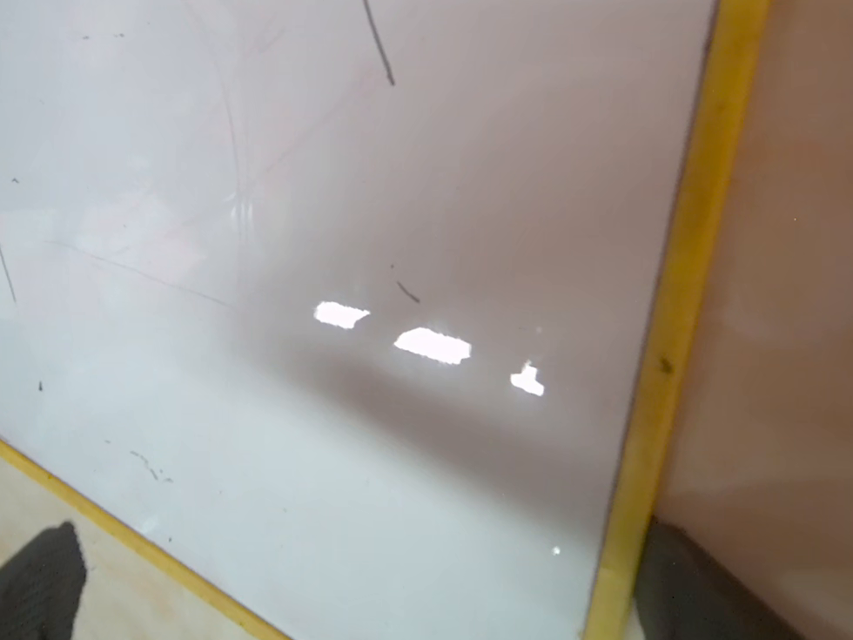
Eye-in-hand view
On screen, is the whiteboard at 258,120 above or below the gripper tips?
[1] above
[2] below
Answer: 1
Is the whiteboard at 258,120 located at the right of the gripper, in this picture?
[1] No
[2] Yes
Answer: 1
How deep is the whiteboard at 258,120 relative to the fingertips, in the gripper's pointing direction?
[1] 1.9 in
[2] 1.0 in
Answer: 1
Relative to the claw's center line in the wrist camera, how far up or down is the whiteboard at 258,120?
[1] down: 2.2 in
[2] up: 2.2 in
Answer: 2
